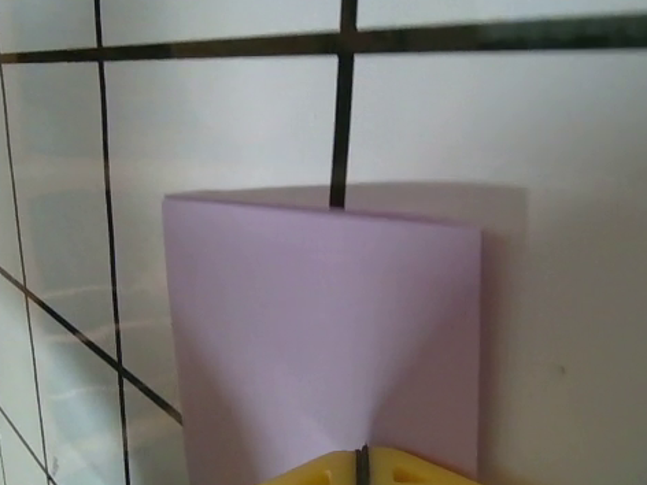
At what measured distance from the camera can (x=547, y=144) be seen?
2.73 inches

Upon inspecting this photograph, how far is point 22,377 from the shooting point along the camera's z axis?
285 millimetres

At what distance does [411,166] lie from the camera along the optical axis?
8.6 cm

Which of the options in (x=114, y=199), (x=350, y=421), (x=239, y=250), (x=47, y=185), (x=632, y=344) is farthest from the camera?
(x=47, y=185)

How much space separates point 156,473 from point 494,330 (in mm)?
141

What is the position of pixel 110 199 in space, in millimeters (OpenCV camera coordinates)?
(-66, -13, 171)

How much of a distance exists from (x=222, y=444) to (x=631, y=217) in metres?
0.113

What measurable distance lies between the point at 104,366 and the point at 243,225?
11.1 cm

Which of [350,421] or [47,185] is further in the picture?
[47,185]

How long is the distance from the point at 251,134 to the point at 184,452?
0.099 meters

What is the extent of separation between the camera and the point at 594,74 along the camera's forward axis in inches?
2.53

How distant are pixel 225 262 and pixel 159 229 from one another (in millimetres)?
35

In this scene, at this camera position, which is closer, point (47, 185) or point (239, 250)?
point (239, 250)

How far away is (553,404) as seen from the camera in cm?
7.2

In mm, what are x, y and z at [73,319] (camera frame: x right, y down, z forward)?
(-97, 30, 213)

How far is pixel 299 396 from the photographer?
0.111m

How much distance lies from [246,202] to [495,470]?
73mm

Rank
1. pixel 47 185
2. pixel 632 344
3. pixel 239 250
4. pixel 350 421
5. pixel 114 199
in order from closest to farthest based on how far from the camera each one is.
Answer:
pixel 632 344
pixel 350 421
pixel 239 250
pixel 114 199
pixel 47 185

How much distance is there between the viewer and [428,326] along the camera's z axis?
0.276ft

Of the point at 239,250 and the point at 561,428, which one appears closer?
the point at 561,428

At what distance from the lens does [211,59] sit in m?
0.122

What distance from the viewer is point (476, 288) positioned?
0.258 feet

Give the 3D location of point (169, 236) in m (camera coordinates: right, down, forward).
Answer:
(-0.040, -0.001, 0.145)
